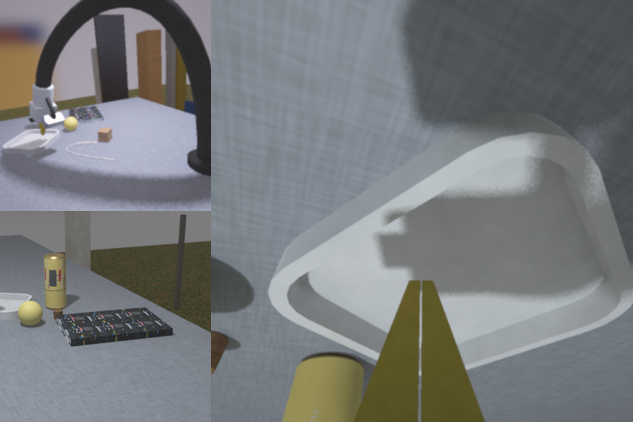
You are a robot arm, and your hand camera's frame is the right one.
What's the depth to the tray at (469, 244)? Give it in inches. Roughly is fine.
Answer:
about 5 inches
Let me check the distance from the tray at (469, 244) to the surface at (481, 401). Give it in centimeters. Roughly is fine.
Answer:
about 27 centimeters
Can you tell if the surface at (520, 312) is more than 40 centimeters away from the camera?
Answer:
no
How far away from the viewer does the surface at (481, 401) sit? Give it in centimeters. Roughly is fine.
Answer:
about 31 centimeters
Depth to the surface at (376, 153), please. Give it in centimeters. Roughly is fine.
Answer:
about 10 centimeters
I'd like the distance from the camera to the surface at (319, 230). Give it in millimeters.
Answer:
about 117 millimeters
